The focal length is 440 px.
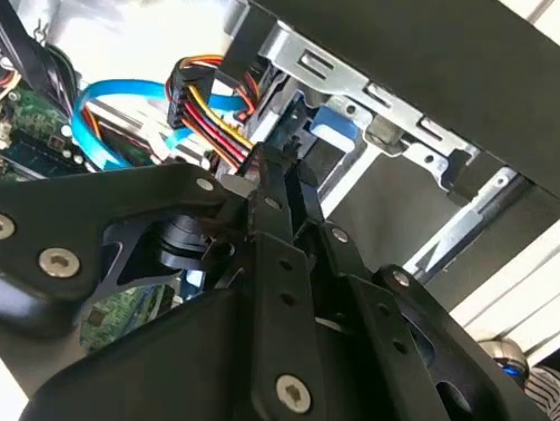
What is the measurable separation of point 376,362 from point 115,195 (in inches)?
2.47

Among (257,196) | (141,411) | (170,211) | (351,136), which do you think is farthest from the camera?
(351,136)

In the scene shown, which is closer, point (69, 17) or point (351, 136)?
point (351, 136)

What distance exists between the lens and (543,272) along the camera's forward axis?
1.307 ft

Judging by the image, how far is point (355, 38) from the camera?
130 millimetres

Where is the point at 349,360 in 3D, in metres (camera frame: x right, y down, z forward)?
(0.014, 0.030, 0.090)

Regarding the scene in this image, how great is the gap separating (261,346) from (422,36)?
0.339ft

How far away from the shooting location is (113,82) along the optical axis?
17.7 cm

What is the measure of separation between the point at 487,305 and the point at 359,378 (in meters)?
0.382

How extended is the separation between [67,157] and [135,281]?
24.6 cm

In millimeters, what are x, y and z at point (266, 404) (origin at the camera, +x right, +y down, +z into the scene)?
(-2, 27, 62)

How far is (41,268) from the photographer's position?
68 mm

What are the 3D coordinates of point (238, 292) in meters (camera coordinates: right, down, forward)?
(-0.009, 0.017, 0.091)

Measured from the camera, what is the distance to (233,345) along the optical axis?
3.07 inches

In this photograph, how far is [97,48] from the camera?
0.978ft

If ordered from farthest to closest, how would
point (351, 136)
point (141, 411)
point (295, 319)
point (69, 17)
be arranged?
1. point (69, 17)
2. point (351, 136)
3. point (295, 319)
4. point (141, 411)

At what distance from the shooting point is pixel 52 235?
7.5 cm

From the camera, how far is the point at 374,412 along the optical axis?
0.260 feet

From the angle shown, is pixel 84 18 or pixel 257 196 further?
pixel 84 18

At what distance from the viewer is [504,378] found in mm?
102

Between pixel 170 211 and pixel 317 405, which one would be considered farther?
pixel 170 211

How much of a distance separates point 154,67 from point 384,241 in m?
0.197

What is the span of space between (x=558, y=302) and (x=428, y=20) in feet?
1.254
